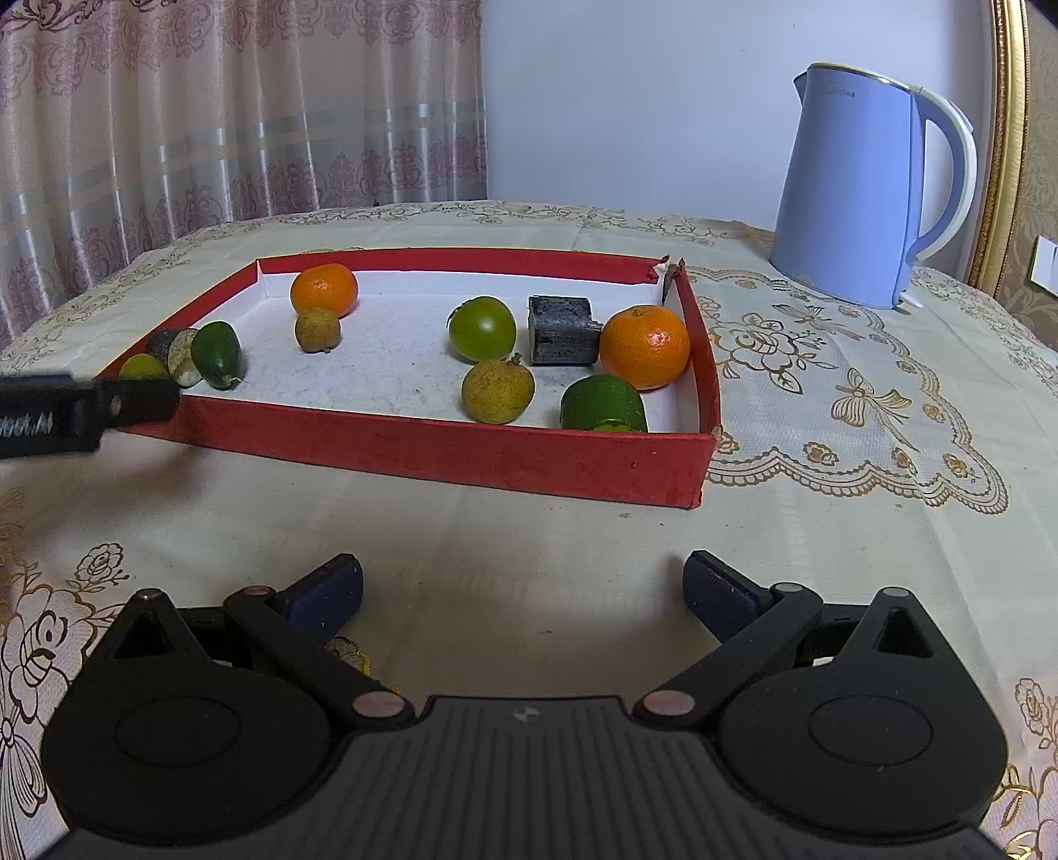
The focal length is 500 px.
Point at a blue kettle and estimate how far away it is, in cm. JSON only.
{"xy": [850, 210], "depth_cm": 34.6}
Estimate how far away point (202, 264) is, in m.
0.48
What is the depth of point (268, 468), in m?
0.20
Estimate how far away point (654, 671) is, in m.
0.13
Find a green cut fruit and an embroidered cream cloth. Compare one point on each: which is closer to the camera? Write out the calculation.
Green cut fruit: at (604, 401), depth ≈ 18.2 cm
Embroidered cream cloth: at (891, 446), depth ≈ 21.0 cm
Depths: 18.2 < 21.0
Closer to the camera: green cut fruit
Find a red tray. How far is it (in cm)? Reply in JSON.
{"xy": [619, 467], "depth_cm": 17.1}
